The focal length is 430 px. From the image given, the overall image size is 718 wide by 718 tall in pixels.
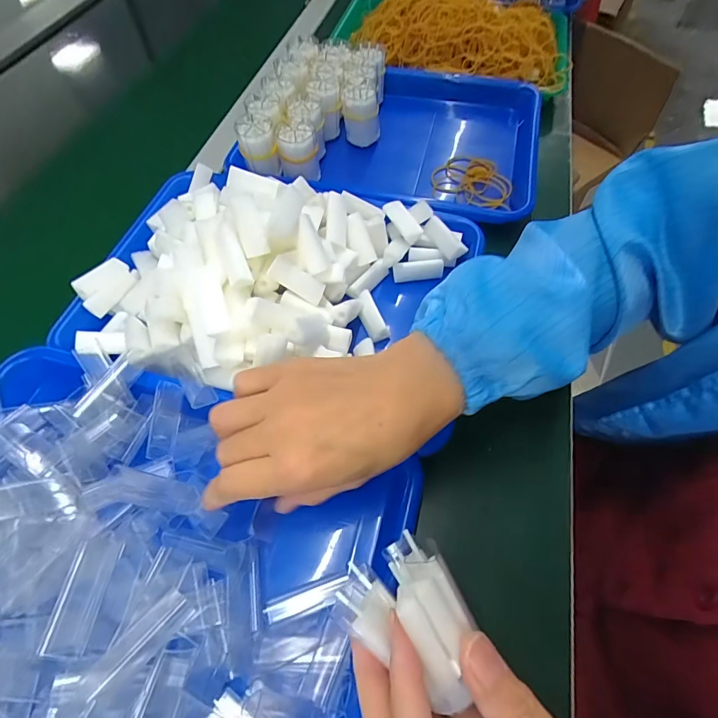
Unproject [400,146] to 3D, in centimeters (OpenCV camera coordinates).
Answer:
(5.1, -26.1, 52.4)

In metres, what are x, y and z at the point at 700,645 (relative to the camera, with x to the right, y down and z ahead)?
(0.166, 0.139, 0.207)

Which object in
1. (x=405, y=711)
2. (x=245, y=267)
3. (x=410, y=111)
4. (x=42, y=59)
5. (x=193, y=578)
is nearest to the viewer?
(x=405, y=711)

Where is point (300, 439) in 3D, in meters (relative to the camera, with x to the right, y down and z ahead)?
(-0.031, 0.042, 0.225)

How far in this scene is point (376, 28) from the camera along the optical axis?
0.595 meters

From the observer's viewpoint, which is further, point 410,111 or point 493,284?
point 410,111

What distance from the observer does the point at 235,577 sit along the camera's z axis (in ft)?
0.867

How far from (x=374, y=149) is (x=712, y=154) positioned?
36.1cm

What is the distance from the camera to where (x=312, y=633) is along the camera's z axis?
0.842ft

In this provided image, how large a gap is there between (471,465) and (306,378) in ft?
0.518

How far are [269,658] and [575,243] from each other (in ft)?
1.004

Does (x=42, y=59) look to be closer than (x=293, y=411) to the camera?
No

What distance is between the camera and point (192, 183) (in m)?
0.438

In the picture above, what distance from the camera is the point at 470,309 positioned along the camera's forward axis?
0.234 m

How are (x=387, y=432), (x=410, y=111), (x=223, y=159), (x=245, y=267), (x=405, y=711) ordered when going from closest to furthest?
(x=405, y=711) < (x=387, y=432) < (x=245, y=267) < (x=223, y=159) < (x=410, y=111)

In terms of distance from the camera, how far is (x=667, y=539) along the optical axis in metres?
0.256

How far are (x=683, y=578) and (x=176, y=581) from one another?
0.935ft

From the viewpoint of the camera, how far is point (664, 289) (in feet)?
0.864

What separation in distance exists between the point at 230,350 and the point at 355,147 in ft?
1.109

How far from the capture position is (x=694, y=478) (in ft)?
0.816

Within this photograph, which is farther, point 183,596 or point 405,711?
point 183,596

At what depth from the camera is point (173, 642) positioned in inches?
9.38

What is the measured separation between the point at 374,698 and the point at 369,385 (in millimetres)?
149
